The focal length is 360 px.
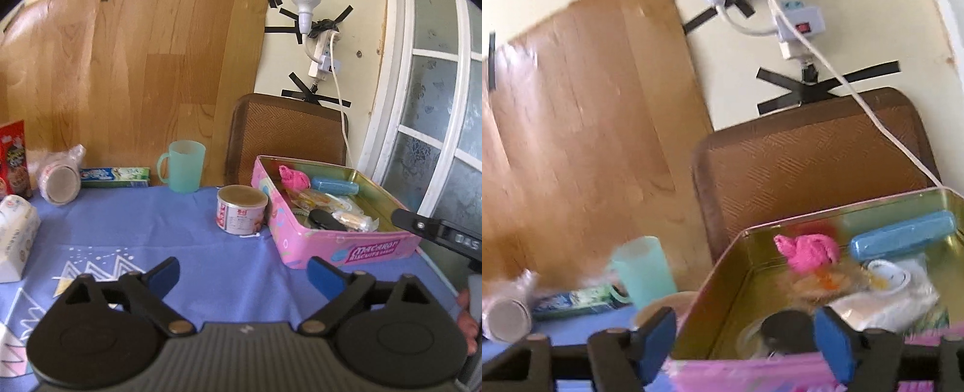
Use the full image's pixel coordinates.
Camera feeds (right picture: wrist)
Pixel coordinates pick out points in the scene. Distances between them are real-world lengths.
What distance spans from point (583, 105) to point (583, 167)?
110 mm

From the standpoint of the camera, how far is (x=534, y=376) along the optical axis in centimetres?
6.4

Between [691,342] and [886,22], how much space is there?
52.9 cm

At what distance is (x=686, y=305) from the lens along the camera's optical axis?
369mm

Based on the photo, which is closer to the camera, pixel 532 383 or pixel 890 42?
pixel 532 383

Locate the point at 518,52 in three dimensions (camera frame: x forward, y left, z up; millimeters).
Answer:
(581, 394, 284)

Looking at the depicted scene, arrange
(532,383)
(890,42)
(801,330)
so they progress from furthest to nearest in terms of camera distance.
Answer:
(890,42)
(801,330)
(532,383)

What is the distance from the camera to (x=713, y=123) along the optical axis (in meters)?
0.562

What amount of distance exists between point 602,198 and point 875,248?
45.1 centimetres

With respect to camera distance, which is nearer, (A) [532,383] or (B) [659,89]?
(A) [532,383]

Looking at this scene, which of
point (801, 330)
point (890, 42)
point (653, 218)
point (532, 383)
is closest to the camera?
point (532, 383)

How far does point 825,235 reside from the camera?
477 mm

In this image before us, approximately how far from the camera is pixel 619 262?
0.519 metres

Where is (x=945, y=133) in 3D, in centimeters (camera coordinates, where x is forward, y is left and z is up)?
(50.3, -35.6, 10.8)

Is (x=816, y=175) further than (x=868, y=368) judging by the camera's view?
Yes

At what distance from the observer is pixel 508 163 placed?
63.4cm

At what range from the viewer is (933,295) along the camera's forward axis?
27.0 centimetres

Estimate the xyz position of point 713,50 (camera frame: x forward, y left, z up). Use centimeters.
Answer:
(53.9, 1.6, 22.9)

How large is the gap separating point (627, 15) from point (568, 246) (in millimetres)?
430

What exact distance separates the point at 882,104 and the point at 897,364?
504 mm

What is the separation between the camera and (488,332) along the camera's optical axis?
0.500 m

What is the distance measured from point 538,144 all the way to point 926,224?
64.7cm

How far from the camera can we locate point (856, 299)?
0.933ft
